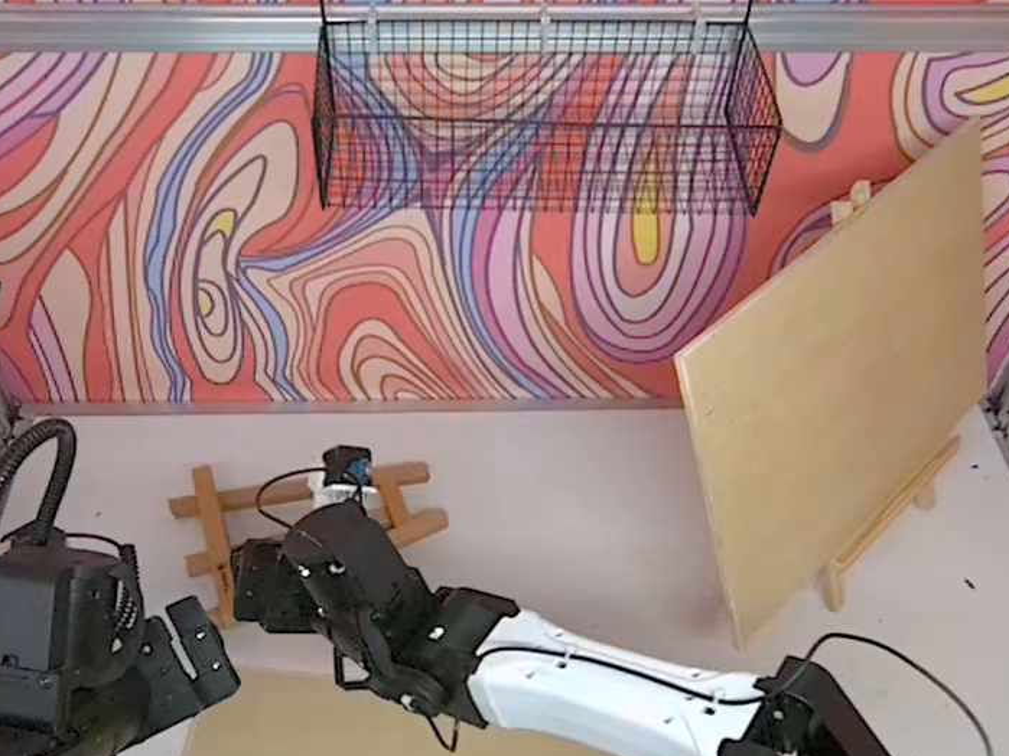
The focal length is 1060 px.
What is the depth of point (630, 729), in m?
0.591
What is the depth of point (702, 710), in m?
0.570
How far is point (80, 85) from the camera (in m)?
0.972
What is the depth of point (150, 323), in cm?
117.8
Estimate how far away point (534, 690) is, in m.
0.628
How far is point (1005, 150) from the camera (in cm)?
103.1
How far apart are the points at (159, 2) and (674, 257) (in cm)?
55.9
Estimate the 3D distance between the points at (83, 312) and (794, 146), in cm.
76.1
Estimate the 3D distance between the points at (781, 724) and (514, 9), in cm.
65.7
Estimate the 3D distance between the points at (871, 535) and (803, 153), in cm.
37.7
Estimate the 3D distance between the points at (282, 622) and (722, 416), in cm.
36.8
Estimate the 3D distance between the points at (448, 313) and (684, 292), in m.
0.260
